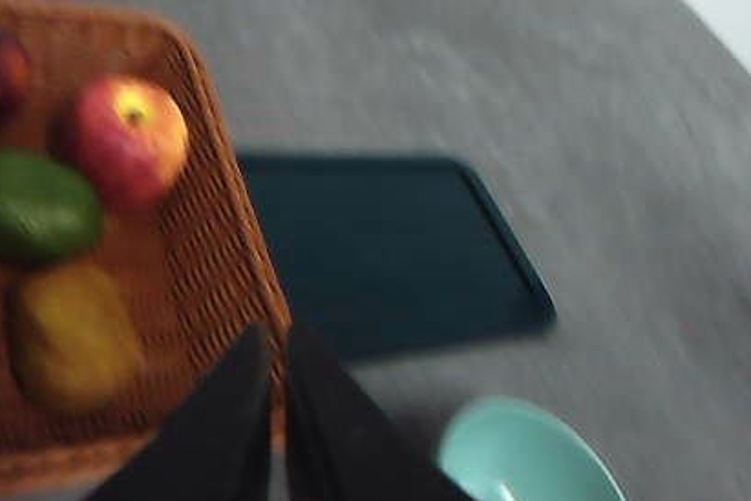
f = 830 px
How far across, left or right, is the mint-green bowl @ (523, 465) from the jaws? Answer in a sentence. Answer: To be in line with the mint-green bowl @ (523, 465), the fingertips should slide 138 mm to the right.
For alignment with the red-yellow apple @ (125, 132), would you move the gripper left or right? Answer in a sentence. Answer: The side of the gripper that the red-yellow apple @ (125, 132) is on is the left.
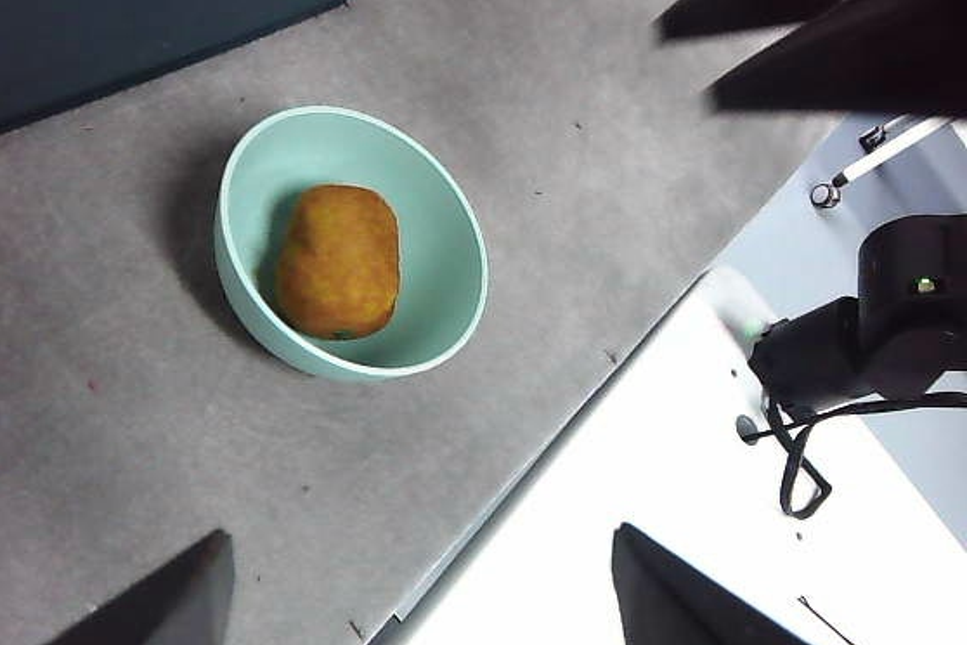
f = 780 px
How far across, left or right, is the mint-green bowl @ (298, 149) from the jaws? Answer in a sentence. Answer: To be in line with the mint-green bowl @ (298, 149), the fingertips should slide 57 mm to the left.
